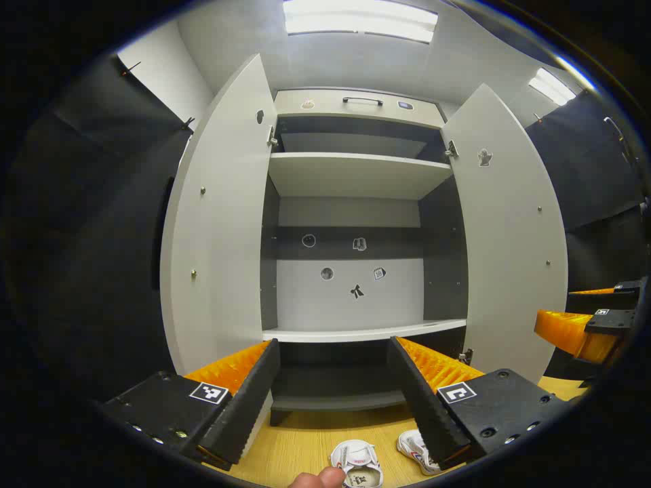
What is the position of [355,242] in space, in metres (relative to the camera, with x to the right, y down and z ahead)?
(0.094, -0.006, 0.668)

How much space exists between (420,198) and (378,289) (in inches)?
14.70

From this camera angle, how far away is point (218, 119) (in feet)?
0.646

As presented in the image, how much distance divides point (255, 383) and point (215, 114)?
29.2 cm

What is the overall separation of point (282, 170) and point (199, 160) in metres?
0.362

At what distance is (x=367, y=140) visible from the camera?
1.980 ft

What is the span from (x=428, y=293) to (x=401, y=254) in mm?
169

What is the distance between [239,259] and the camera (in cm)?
30.4

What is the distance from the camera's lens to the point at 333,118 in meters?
0.510

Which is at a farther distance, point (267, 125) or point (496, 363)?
point (267, 125)

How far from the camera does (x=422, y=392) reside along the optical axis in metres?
0.071

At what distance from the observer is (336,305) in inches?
25.29

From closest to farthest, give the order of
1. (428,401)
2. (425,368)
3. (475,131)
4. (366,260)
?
(428,401) < (425,368) < (475,131) < (366,260)

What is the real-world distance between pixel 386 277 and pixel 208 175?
590mm

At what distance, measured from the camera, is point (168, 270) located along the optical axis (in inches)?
5.64

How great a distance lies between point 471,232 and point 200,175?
508 mm

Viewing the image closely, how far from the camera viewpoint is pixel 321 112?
488 mm

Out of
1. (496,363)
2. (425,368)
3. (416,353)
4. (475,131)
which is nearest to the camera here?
(425,368)

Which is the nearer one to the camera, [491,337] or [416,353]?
[416,353]

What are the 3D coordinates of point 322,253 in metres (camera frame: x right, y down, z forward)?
(-0.010, 0.034, 0.664)

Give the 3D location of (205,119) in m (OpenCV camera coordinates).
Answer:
(-0.138, -0.158, 0.176)

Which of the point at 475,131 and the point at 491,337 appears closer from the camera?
the point at 491,337

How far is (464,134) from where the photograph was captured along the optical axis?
392mm
